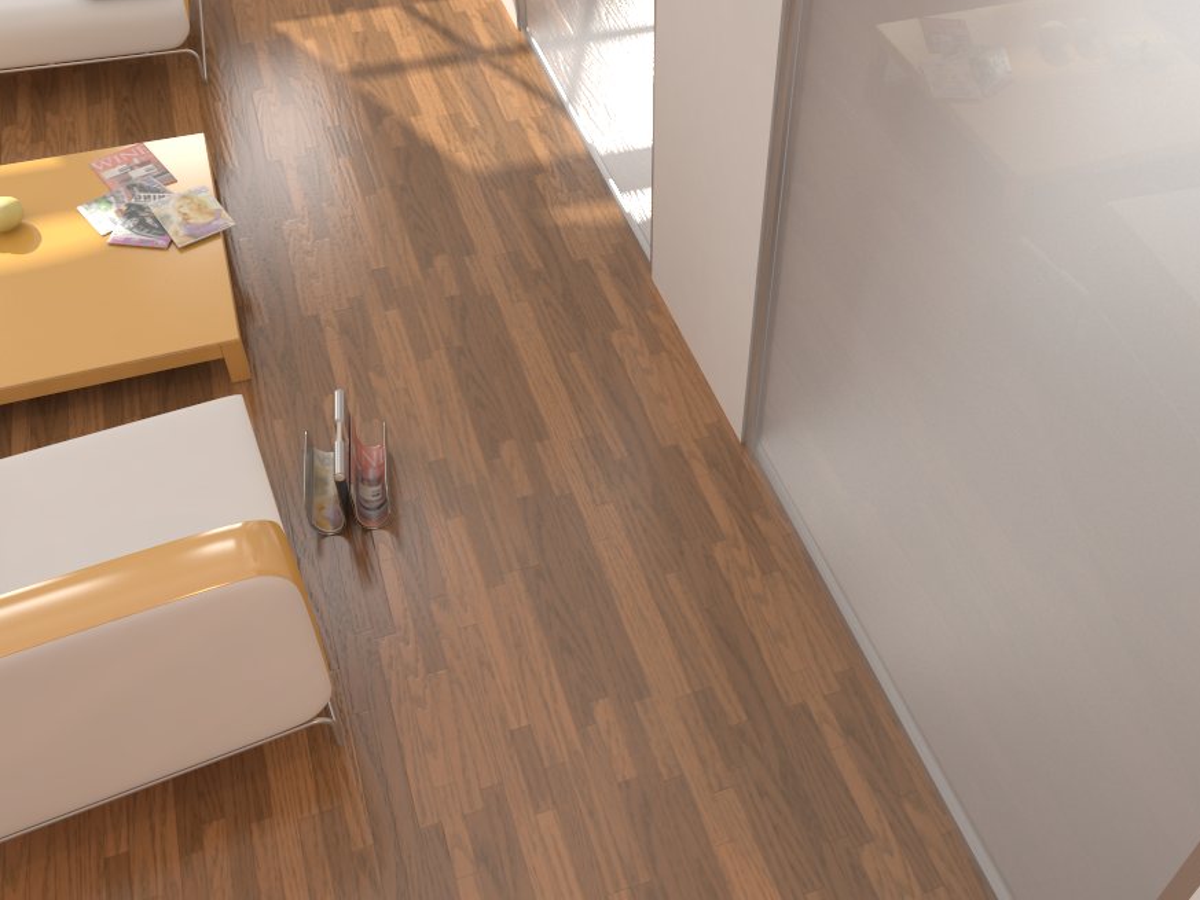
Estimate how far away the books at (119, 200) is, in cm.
355.2
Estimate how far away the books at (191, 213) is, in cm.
351.7
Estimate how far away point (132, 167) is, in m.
3.666
